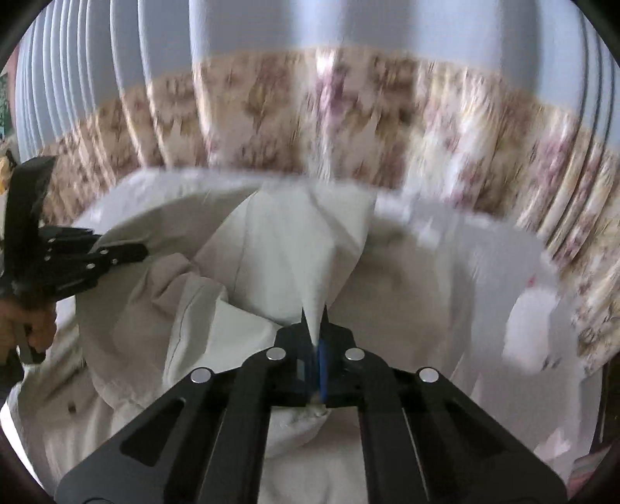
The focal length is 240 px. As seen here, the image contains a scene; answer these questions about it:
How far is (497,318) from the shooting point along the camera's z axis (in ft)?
0.664

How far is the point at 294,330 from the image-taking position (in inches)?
3.75

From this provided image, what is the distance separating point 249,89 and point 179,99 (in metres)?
0.218

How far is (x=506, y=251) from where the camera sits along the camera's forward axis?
27.5 cm

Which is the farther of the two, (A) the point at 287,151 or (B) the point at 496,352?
(A) the point at 287,151

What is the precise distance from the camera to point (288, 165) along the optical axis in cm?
56.5

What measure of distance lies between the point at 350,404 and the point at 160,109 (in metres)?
0.661

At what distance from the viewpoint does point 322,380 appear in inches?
2.73

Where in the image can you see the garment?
[295, 240]

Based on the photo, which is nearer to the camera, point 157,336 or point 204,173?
point 157,336

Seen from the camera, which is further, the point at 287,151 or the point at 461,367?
the point at 287,151

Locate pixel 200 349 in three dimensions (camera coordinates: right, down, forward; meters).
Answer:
(-0.080, 0.074, 0.150)

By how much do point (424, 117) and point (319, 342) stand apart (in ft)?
1.510

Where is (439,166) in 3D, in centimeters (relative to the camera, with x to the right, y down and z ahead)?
(25.1, -15.8, 39.8)

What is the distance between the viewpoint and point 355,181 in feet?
1.583

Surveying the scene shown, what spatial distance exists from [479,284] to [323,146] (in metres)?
0.367

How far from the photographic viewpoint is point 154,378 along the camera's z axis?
0.139 meters

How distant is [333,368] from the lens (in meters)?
0.073
